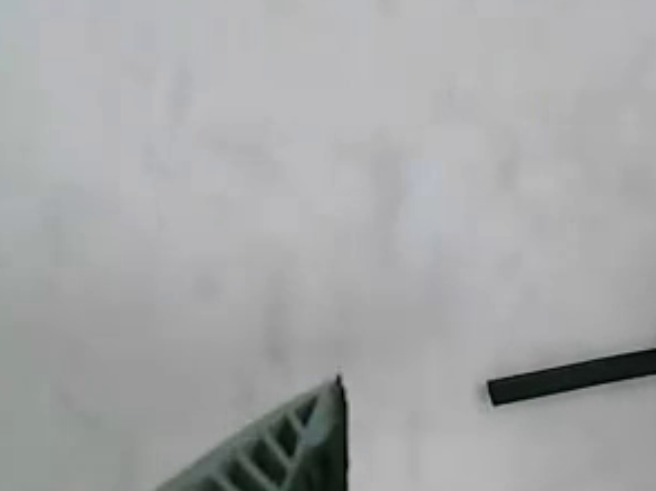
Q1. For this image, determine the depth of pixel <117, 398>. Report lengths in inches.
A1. The z-distance from the camera to pixel <117, 398> is 7.1 in.

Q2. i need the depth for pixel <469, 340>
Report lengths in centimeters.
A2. Pixel <469, 340> sits 17.7 cm from the camera.

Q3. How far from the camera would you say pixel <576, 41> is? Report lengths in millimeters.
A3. From where the picture was taken, pixel <576, 41> is about 182 mm away.

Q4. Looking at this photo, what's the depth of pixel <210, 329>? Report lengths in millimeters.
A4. The camera is separated from pixel <210, 329> by 180 mm.

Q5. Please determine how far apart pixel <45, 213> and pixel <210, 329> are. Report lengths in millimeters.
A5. The distance of pixel <45, 213> from pixel <210, 329> is about 37 mm.

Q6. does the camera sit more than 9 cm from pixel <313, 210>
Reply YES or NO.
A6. YES

